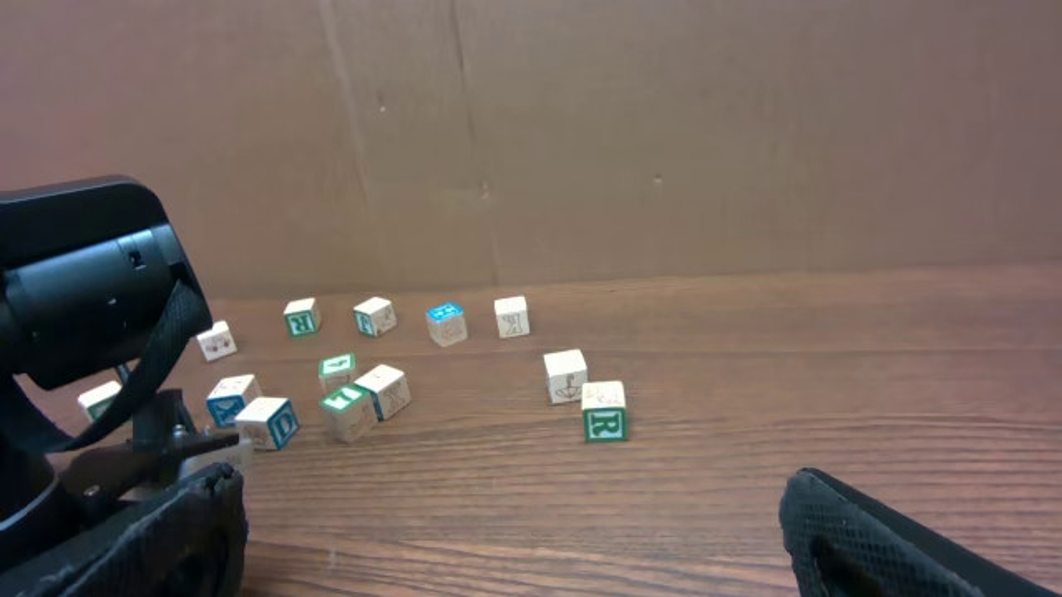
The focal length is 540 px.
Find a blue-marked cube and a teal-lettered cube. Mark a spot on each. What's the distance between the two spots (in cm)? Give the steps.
Blue-marked cube: at (238, 390), depth ≈ 45.5 cm
Teal-lettered cube: at (603, 392), depth ≈ 38.6 cm
Difference in the image plane ≈ 30.0 cm
Depth difference = 45.5 - 38.6 = 6.9 cm
Distance = √(difference in the image plane² + depth difference²) = √(30.0² + 6.9²) = 30.8 cm
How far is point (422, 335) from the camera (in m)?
0.57
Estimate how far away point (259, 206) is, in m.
0.69
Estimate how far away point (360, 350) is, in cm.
55.5
